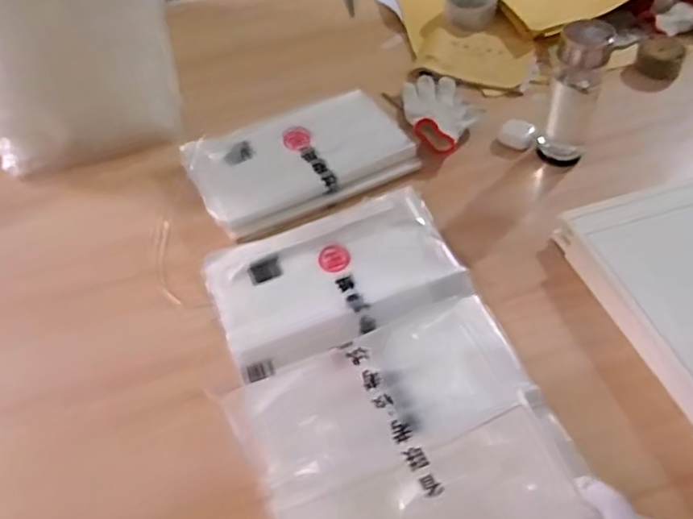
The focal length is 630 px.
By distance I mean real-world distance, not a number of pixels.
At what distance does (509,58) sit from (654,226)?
0.455 metres

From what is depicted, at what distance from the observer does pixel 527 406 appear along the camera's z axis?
0.611 meters

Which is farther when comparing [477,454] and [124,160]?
[124,160]

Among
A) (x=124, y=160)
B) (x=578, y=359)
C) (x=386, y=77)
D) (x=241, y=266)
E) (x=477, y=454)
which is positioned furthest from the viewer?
(x=386, y=77)

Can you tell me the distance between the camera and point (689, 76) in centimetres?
103.9

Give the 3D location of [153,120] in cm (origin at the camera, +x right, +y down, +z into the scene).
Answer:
(-29.5, -21.3, 95.8)

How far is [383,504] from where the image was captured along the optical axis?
1.797ft

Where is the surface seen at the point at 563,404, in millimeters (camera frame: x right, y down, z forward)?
(232, 155, 669)

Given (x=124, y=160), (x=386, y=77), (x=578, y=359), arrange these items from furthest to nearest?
(x=386, y=77)
(x=124, y=160)
(x=578, y=359)

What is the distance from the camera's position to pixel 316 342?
724 mm

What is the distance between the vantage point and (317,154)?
0.891 metres

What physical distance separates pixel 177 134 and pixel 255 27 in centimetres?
36.7

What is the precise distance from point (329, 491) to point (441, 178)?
49.1cm

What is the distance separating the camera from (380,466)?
1.866 feet

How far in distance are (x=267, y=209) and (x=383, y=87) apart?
13.43 inches

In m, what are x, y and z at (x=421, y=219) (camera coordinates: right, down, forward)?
(0.098, -0.052, 0.822)

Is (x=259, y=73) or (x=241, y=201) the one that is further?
(x=259, y=73)

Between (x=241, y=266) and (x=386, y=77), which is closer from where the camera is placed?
(x=241, y=266)

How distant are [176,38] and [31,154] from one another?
408 mm

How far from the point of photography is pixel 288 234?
0.825 metres

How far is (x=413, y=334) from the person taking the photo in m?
0.640

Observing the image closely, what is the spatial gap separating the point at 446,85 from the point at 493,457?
0.637 m

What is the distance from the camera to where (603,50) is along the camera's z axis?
77.3cm
